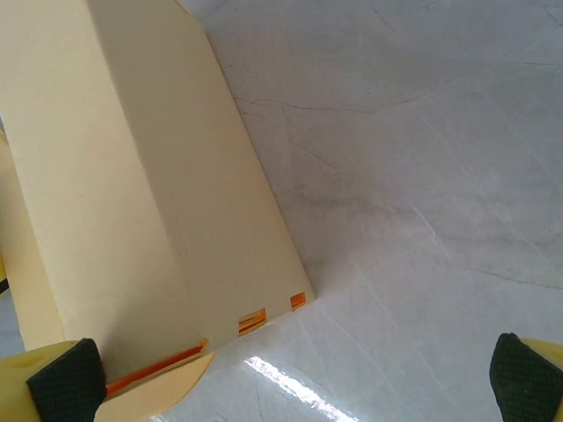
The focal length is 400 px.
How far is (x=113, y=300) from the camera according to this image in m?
0.098

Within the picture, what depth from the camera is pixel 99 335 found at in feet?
0.322

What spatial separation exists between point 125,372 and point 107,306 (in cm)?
1.6

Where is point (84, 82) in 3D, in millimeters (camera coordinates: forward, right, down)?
(103, -51, -33)

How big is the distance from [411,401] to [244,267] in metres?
0.091

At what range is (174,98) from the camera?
133 millimetres

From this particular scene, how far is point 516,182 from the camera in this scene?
13.9 centimetres

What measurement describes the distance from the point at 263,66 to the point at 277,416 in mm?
168

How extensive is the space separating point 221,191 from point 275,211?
0.163 feet

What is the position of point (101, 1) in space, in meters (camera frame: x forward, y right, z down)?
(0.112, -0.051, -0.059)

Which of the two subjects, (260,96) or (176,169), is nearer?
(176,169)

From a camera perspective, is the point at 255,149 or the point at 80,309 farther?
the point at 255,149

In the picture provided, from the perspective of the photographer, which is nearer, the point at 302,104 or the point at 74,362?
the point at 74,362

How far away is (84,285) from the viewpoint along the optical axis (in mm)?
100

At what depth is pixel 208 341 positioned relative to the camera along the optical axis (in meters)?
0.094

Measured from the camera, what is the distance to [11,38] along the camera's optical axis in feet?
0.362

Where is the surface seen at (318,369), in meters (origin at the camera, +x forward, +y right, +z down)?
(0.179, 0.017, 0.071)

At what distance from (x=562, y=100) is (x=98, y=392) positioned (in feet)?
0.535

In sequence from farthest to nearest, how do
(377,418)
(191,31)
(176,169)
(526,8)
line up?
1. (191,31)
2. (377,418)
3. (526,8)
4. (176,169)

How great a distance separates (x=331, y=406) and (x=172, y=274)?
4.66 inches

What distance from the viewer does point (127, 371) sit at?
0.316 ft

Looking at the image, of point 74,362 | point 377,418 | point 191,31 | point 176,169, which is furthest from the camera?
point 191,31

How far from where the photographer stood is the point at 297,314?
0.184m
